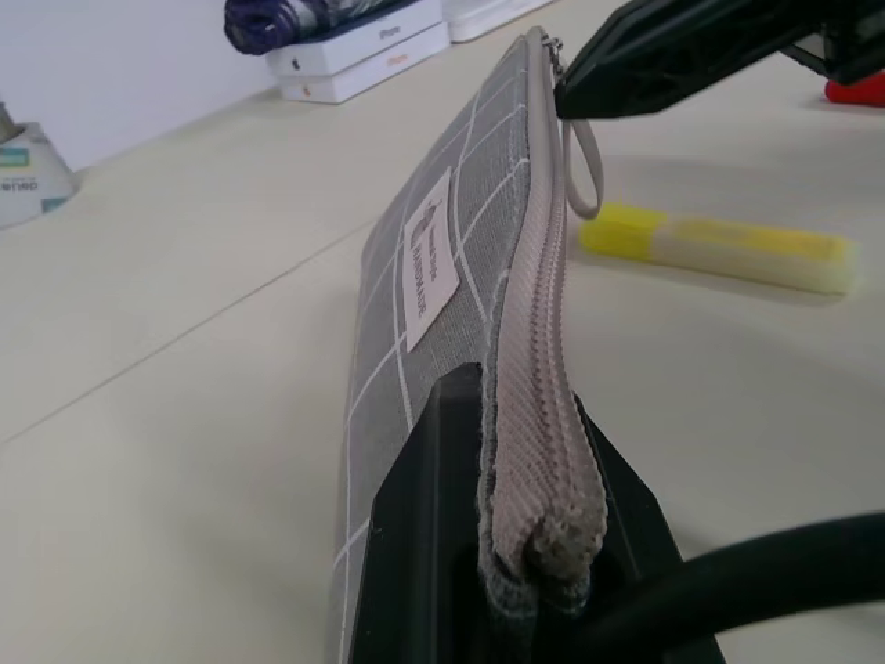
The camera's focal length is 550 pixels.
Prompt: Width of the highlighter greater than 5 centimetres?
A) No
B) Yes
Response: A) No

Prompt: From where this photo was taken, how far away is the highlighter?
A) 33 centimetres
B) 15 centimetres
C) 22 centimetres
Response: C) 22 centimetres

Prompt: What's the depth of the grid pouch in this frame?
A) 13 centimetres
B) 28 centimetres
Response: A) 13 centimetres

